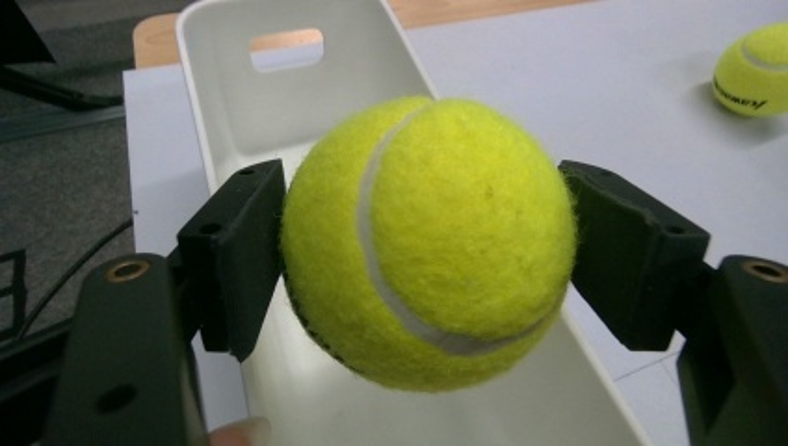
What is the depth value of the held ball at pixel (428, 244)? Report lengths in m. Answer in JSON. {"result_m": 0.060}
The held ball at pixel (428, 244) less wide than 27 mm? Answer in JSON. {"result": false}
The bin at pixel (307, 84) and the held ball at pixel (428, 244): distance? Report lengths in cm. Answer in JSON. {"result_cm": 20.8}
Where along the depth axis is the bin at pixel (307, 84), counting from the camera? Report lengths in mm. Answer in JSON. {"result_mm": 240}
